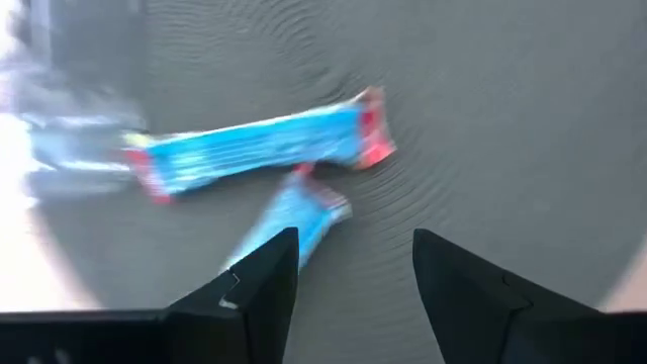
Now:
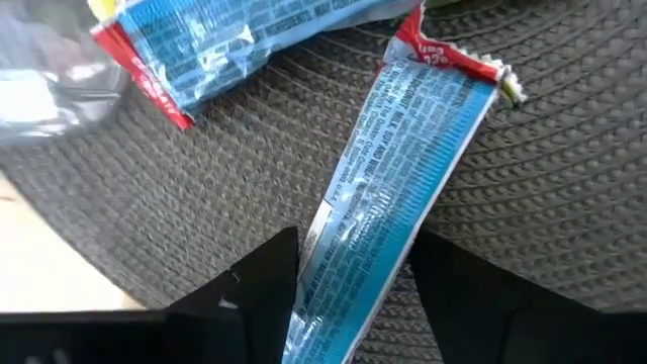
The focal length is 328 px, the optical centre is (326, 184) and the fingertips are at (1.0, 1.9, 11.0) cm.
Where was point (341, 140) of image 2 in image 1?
[249, 225]
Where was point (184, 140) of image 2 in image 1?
[161, 210]
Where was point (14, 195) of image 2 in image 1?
[46, 231]
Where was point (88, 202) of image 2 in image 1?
[94, 240]
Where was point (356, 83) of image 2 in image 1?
[261, 199]
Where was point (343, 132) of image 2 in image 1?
[252, 220]
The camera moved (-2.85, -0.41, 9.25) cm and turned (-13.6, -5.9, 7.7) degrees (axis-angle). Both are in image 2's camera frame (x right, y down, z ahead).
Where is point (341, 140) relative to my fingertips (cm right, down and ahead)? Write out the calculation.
Match in image 1: (249, 225)
Lens distortion: small
Corrected for the turn = (249, 225) rotated by (13.6, 5.9, -7.7) degrees = (285, 154)
Disparity in x = 285 - 341 = -56 px
Pixels from centre = 285 - 326 = -41 px
Depth = (focal length * move right - pixels from centre * move ahead) / disparity = (328 * (-2.85) - (-41) * 9.25) / (-56) = (-934.8 - (-379.25)) / (-56) = -555.55 / (-56) = 9.9 cm
Right of the camera = (x - centre x) * depth / focal length = (341 - 326) * 9.9 / 328 = 0.5 cm
Down from the camera = (y - centre y) * depth / focal length = (140 - 184) * 9.9 / 328 = -1.3 cm
From the fingertips = (right, down, depth) - fingertips = (0.5, -1.3, 9.9) - (1.0, 1.9, 11.0) = (-0.5, -3.2, -1.1) cm
Between the fingers? no
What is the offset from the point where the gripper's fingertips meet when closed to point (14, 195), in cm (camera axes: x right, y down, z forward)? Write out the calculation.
Match in image 1: (46, 231)
Lens distortion: small
Corrected for the turn = (46, 231) rotated by (13.6, 5.9, -7.7) degrees = (107, 184)
Disparity in x = 107 - 14 = 93 px
Pixels from centre = 107 - 326 = -219 px
Depth = (focal length * move right - pixels from centre * move ahead) / disparity = (328 * (-2.85) - (-219) * 9.25) / 93 = (-934.8 - (-2025.75)) / 93 = 1090.95 / 93 = 11.7 cm
Right of the camera ~ -11.3 cm
Down from the camera ~ 0.4 cm
From the fingertips = (right, down, depth) - fingertips = (-11.3, 0.4, 11.7) - (1.0, 1.9, 11.0) = (-12.3, -1.5, 0.7) cm
Between the fingers? no
